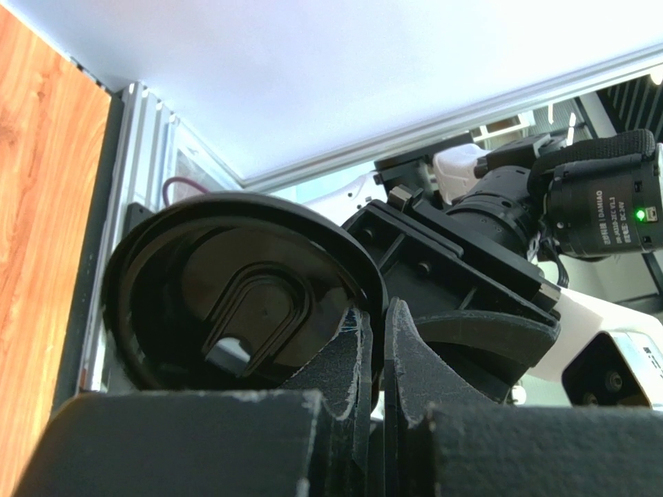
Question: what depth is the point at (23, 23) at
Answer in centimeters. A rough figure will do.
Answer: Looks like 55cm.

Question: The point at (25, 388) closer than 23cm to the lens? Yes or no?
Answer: no

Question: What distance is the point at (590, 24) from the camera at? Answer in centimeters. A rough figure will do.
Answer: It's about 68cm away.

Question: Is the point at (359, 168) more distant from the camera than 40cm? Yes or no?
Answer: yes

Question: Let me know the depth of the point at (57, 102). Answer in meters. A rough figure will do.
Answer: The camera is 0.57m from the point at (57, 102).

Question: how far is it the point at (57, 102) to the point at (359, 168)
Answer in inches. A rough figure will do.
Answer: I get 20in.

